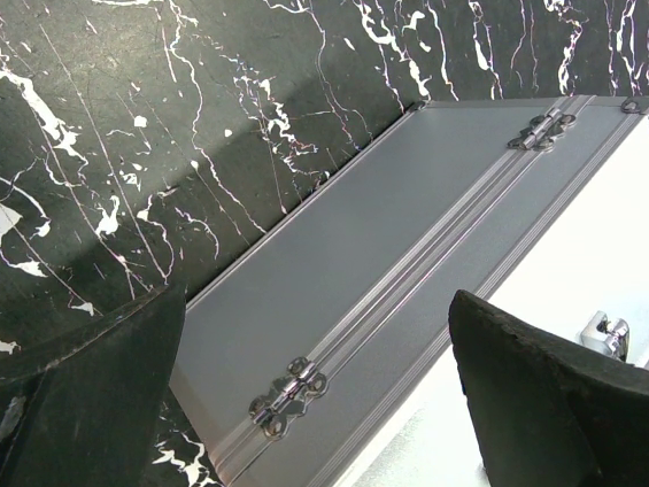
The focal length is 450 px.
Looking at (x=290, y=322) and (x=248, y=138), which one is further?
(x=248, y=138)

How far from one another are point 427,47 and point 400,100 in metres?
0.046

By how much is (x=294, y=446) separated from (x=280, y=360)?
42mm

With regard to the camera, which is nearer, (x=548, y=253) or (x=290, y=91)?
(x=548, y=253)

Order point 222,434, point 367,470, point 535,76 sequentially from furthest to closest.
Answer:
point 535,76
point 222,434
point 367,470

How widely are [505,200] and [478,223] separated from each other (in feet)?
0.058

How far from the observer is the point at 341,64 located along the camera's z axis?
292 millimetres

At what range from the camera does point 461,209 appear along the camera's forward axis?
22.1 cm

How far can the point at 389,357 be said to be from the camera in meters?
0.176

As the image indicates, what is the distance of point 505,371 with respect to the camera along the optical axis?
0.103 meters

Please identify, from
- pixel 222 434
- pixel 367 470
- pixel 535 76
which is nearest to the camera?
pixel 367 470

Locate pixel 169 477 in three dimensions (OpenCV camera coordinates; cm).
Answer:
(-10.1, 15.2, 29.1)

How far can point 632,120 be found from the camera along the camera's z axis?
21.2cm

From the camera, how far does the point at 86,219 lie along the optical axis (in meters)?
0.229

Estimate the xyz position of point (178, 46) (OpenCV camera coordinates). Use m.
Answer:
(-0.077, -0.104, 0.234)

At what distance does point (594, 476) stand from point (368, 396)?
10.3cm

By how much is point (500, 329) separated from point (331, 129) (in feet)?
0.715

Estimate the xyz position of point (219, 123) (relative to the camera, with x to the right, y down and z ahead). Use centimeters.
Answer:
(-6.0, -6.9, 25.6)

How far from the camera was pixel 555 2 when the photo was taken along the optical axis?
15.73 inches

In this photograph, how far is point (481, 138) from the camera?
10.03 inches

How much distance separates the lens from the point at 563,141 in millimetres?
219

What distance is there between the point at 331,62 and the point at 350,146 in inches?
2.21

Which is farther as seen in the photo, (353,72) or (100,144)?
(353,72)
